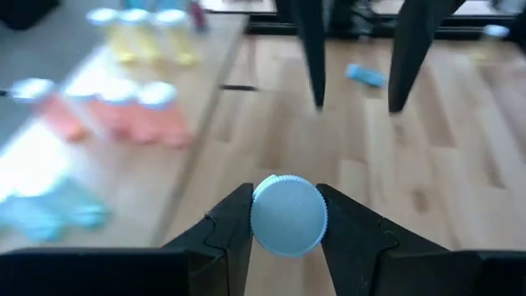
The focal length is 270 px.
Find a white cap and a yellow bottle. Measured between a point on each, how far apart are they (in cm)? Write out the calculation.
White cap: pixel (289, 208), depth ≈ 8.8 cm
Yellow bottle: pixel (170, 20), depth ≈ 29.1 cm
Gap in the image plane ≈ 19.7 cm
Depth gap = 29.1 - 8.8 = 20.3 cm
Distance = sqrt(gap in the image plane^2 + depth gap^2) = sqrt(19.7^2 + 20.3^2) = 28.3 cm
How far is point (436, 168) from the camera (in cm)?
38.9
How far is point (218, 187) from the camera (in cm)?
39.4
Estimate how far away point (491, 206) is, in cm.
34.9
